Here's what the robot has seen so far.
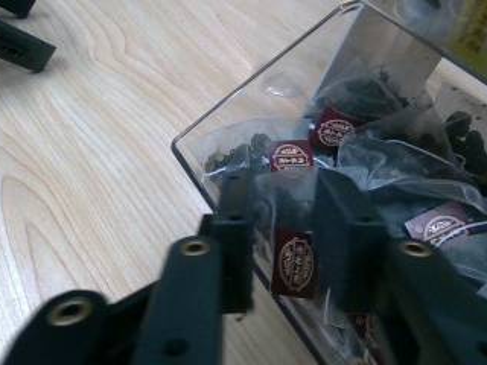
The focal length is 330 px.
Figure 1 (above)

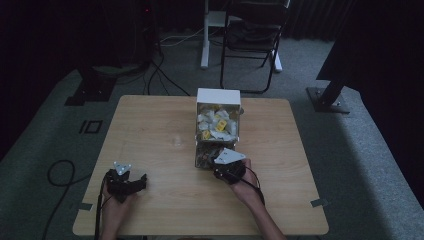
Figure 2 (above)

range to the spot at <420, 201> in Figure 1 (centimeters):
11.9
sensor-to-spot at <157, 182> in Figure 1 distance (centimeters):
21.3
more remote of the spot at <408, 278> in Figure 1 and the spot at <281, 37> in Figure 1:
spot at <281, 37> in Figure 1
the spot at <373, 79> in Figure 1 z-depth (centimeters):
15.3
